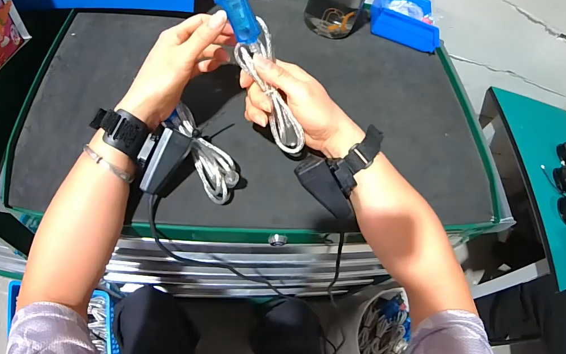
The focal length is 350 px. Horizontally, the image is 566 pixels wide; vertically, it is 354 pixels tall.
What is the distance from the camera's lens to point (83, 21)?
0.471 metres

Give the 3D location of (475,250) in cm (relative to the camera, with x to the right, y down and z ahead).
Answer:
(96.6, 38.7, 153.5)

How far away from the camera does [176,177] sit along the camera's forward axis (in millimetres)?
361

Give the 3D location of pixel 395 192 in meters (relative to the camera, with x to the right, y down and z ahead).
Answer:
(0.120, 0.018, 0.359)

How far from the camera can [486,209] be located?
0.455m

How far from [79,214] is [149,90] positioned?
13.3 cm

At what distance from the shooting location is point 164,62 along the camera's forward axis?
30.8 centimetres

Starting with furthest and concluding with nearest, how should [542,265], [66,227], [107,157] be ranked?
1. [542,265]
2. [107,157]
3. [66,227]

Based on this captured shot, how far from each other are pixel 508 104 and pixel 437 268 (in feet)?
2.440

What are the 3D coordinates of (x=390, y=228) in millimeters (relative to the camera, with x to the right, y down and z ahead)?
(115, 57, 358)

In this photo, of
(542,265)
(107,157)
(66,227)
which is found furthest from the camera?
(542,265)

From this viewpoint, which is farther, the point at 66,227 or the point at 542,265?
the point at 542,265

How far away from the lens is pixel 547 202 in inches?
27.03

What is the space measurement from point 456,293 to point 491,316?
1221mm

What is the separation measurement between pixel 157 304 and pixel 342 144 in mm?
500

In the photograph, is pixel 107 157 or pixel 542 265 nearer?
pixel 107 157

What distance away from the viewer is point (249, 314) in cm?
99.6

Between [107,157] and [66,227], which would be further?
[107,157]

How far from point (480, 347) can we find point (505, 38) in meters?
0.766

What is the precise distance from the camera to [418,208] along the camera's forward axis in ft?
1.173

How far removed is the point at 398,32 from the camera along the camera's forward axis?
0.562m

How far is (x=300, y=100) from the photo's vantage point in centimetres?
33.7

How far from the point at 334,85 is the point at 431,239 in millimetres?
295
